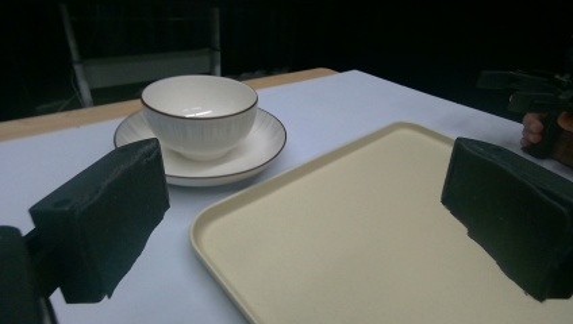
larger camera distance the point at x=468, y=238 or the point at x=283, y=99: point at x=283, y=99
the point at x=376, y=203 camera depth (centimetres): 29.6
the point at x=414, y=123 z distance from camera (centimetres): 44.8
depth gap the point at x=191, y=61 vs the point at x=495, y=227 (centimetres): 172.3
depth of the point at x=381, y=118 (centimetres): 49.6
Euclidean distance the point at x=191, y=61 to the point at x=283, y=99 (centimetres): 149.4
the point at x=495, y=227 ↔ the point at x=414, y=123 distance (centimetres): 40.8
